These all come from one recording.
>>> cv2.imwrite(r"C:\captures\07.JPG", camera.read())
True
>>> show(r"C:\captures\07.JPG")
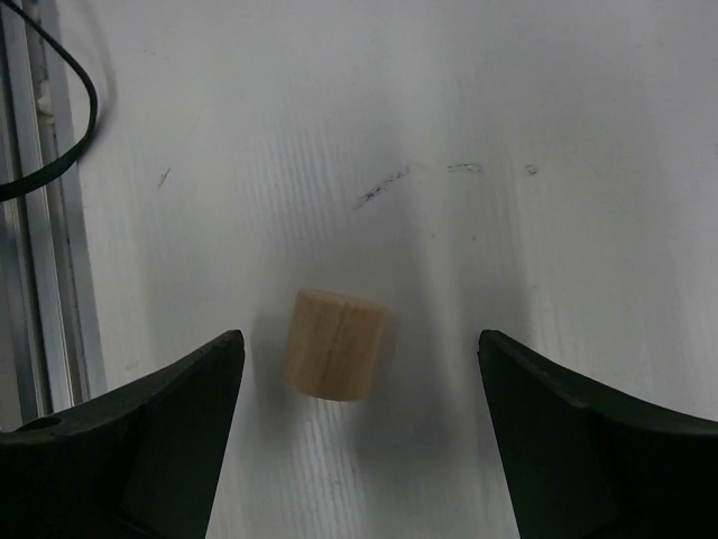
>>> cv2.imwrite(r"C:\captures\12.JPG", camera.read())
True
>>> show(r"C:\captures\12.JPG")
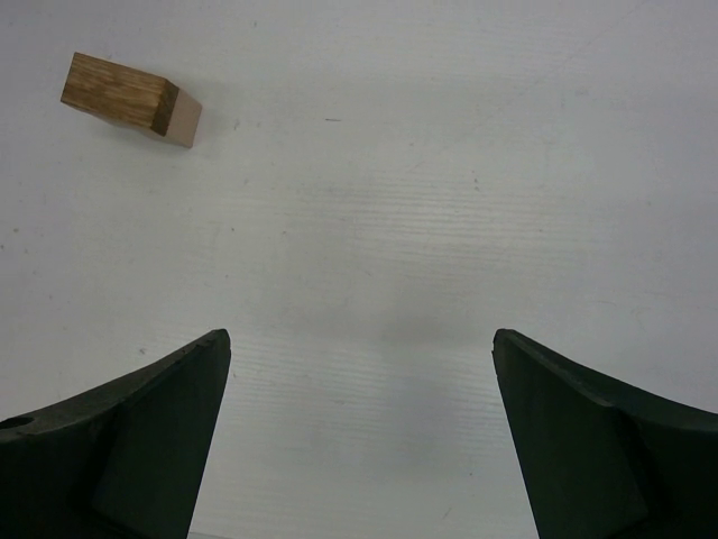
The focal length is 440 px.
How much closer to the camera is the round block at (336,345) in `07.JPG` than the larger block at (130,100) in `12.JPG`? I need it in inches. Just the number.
4.0
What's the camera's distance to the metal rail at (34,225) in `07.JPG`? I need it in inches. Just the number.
6.7
